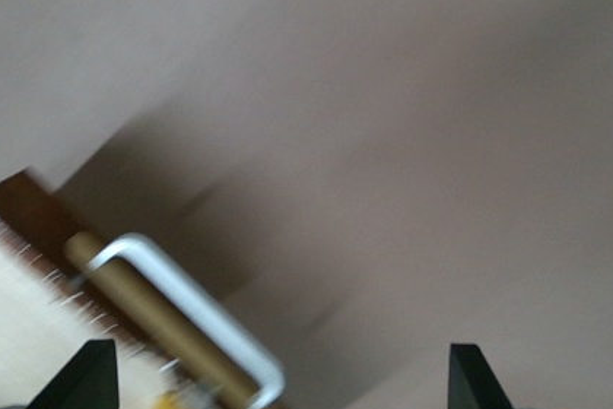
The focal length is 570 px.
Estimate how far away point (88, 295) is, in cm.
36.5
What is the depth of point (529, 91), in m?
0.49
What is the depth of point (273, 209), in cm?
52.8
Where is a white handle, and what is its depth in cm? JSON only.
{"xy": [136, 249], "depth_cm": 38.1}
